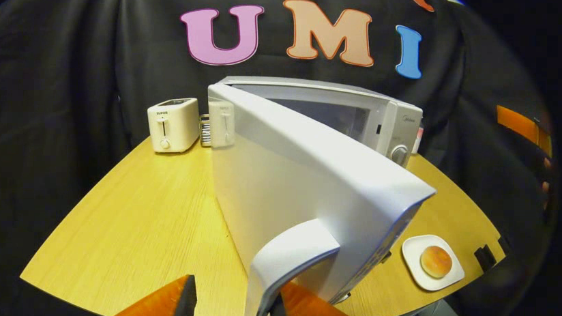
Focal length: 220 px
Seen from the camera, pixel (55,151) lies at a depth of 37.8 cm.
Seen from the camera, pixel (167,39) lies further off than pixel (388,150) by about 21.2 cm.
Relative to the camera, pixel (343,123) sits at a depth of 41.0 cm.
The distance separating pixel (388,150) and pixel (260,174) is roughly 34.1 cm.
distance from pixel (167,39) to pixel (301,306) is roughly 90.8 cm
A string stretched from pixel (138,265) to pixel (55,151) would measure 51.2 cm.
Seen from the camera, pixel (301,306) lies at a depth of 9.0 cm.
